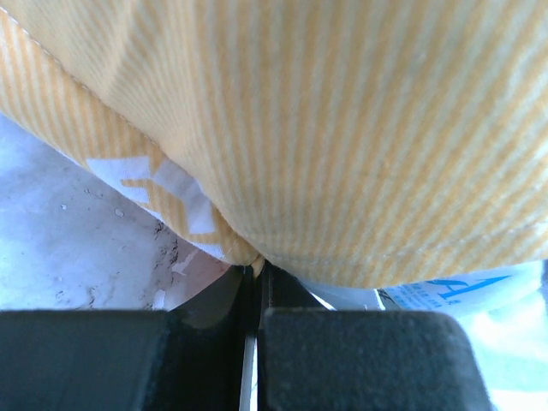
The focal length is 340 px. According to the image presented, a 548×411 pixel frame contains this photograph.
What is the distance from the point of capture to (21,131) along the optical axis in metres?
0.14

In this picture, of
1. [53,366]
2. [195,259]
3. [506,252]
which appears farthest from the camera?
[195,259]

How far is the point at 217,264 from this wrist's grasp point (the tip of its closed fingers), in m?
0.06

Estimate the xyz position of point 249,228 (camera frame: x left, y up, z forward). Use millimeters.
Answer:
(7, -5, 90)

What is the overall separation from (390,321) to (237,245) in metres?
0.08

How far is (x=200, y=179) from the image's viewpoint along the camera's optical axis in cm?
8.8

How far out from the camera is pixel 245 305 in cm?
8.0

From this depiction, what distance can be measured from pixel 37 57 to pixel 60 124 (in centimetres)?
1.7

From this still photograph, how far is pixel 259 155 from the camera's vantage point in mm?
73

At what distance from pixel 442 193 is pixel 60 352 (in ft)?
0.22

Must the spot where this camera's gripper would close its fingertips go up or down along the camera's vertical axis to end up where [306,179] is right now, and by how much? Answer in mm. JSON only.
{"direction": "up", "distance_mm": 25}

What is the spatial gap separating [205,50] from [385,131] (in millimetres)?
36

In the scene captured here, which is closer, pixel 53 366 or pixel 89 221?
pixel 53 366

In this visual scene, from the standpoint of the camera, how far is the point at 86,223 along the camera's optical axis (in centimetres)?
15.3

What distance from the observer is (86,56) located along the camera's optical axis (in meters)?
0.08

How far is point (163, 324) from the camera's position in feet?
0.11

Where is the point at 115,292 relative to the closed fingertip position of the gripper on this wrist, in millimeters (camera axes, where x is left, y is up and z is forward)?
(71, -21, 12)

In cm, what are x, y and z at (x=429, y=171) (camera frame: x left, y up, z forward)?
(-3.0, 0.8, 6.5)

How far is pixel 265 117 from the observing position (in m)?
0.07

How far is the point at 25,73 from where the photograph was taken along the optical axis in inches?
3.31

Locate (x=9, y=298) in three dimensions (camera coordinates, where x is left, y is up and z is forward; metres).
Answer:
(0.108, -0.036, 0.134)

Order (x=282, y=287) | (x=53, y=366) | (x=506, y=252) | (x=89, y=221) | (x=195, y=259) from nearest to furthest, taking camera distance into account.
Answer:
(x=53, y=366) < (x=506, y=252) < (x=282, y=287) < (x=89, y=221) < (x=195, y=259)

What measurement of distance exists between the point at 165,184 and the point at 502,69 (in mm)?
85

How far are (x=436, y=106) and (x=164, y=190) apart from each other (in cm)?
7.6

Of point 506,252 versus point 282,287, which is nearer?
point 506,252

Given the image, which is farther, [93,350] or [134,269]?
[134,269]

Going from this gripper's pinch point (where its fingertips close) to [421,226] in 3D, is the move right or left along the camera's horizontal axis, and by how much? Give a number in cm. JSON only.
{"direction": "right", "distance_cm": 3.9}
